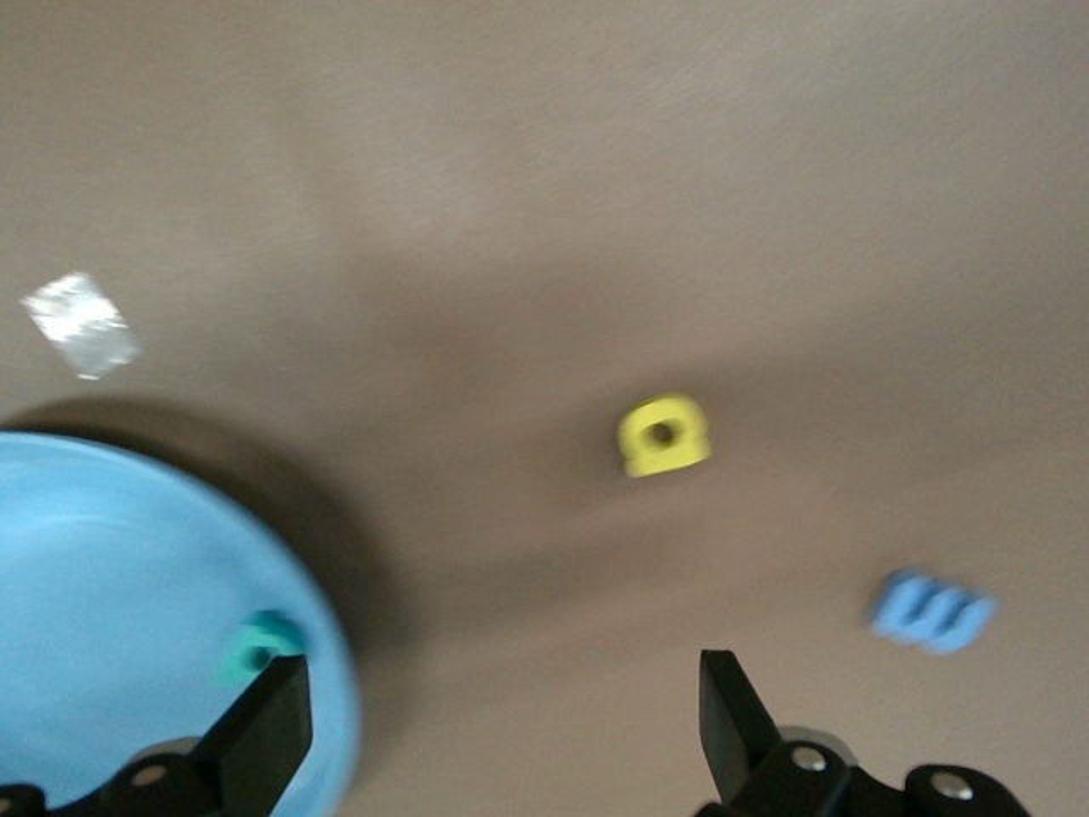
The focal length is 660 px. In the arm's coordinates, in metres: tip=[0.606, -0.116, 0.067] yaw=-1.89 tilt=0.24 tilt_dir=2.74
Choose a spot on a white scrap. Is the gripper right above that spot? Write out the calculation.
White scrap: pixel (75, 322)
Spot straight below the gripper: (524, 521)
Error right in the image: about -0.146 m
Error up in the image: about 0.075 m
Image right, in the arm's axes = (cos(yaw), sin(yaw)) = (cos(-1.89), sin(-1.89)) = (-0.314, -0.949)
Image up, in the arm's axes = (-sin(yaw), cos(yaw)) = (0.949, -0.314)
Move = error right * image right + error up * image up = -0.146 * (-0.314, -0.949) + 0.075 * (0.949, -0.314) = (0.117, 0.115) m
New position = tip + move = (0.606, -0.116) + (0.117, 0.115) = (0.723, -0.001) m
Length of the move = sqrt(0.117^2 + 0.115^2) = 0.164 m
Lined up (within 0.02 m)? 0.164 >= 0.02, so no
